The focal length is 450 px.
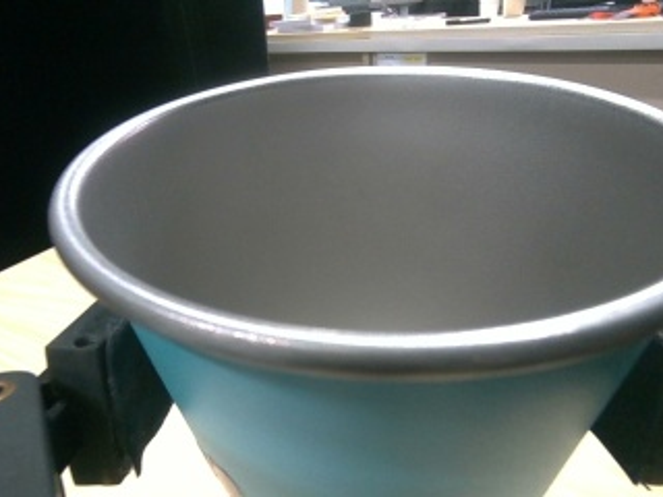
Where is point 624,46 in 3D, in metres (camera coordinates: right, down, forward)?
(0.759, -0.523, 1.172)

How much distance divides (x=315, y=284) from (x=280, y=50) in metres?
1.740

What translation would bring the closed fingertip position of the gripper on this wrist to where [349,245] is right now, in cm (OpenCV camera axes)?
(-0.1, -0.7, 2.6)

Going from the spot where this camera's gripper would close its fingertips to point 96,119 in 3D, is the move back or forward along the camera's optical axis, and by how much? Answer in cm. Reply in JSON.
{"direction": "forward", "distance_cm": 82.5}

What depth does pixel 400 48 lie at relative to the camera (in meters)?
1.472

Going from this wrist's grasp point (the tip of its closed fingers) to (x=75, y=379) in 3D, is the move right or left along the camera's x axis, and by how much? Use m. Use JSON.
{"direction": "left", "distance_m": 0.046}

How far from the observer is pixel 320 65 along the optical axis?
64.92 inches

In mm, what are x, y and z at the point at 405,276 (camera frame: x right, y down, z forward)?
(23, 9, 140)

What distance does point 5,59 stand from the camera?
2.557 ft

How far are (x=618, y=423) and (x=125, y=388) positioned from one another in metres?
0.083

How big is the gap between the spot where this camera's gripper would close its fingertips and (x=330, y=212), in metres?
0.027

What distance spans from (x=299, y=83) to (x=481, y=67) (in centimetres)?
145.2

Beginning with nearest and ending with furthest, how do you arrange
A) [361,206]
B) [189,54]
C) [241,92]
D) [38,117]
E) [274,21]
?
[241,92], [361,206], [38,117], [189,54], [274,21]

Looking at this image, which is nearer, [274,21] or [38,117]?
[38,117]

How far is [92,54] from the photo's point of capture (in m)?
0.903

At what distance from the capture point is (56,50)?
0.847 metres

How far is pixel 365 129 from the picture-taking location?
0.396 ft

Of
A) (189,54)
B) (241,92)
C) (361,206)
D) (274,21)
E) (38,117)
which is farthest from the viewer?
(274,21)

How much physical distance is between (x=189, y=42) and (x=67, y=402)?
118.6 cm

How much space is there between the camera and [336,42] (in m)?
1.568

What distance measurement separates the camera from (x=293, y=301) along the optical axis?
0.455 ft

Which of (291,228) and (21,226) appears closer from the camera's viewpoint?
(291,228)

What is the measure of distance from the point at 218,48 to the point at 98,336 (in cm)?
125.3

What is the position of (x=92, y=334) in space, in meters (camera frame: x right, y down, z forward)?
(-0.037, 0.013, 0.069)

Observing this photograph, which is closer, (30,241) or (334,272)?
(334,272)

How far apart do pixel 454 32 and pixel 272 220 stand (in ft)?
4.834

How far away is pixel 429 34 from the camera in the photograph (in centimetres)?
141.3
